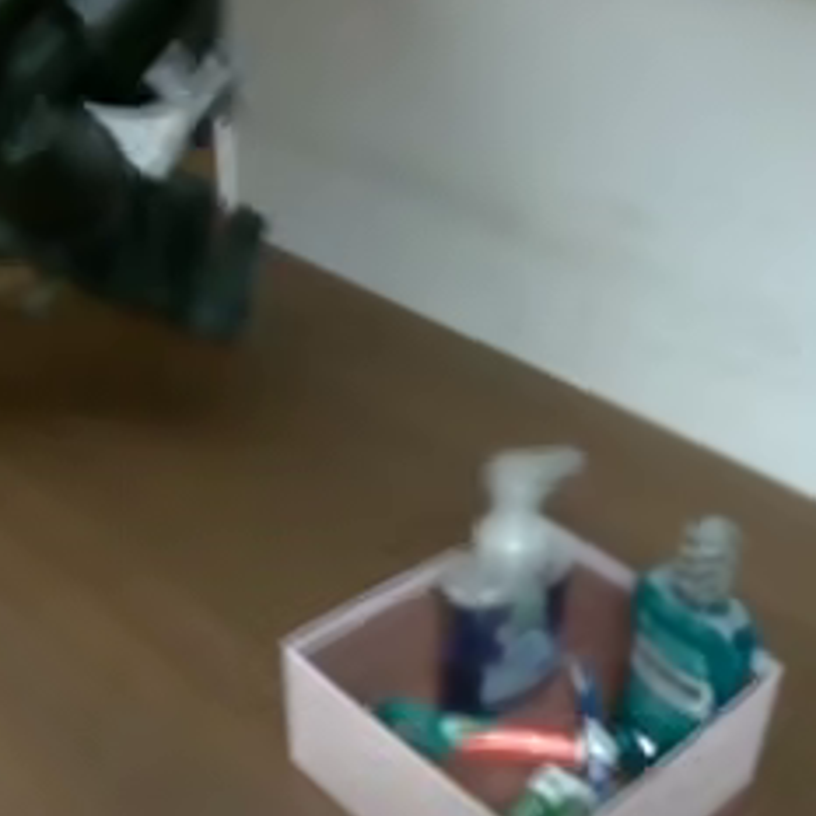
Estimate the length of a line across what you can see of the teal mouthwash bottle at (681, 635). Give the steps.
Actual span ≈ 6.8 cm
Endpoints: (634, 630), (759, 645)
Span in pixels = sqrt((759 - 634)^2 + (645 - 630)^2) = 126 px
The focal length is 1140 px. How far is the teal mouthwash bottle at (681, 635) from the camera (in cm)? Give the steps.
Depth = focal length * actual span / span in pixels = 1140 * 6.8 / 126 = 61.5 cm
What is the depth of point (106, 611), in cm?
73.9
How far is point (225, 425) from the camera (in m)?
0.935
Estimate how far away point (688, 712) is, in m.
0.619
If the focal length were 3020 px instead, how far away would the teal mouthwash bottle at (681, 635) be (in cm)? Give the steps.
Depth = focal length * actual span / span in pixels = 3020 * 6.8 / 126 = 163.0 cm
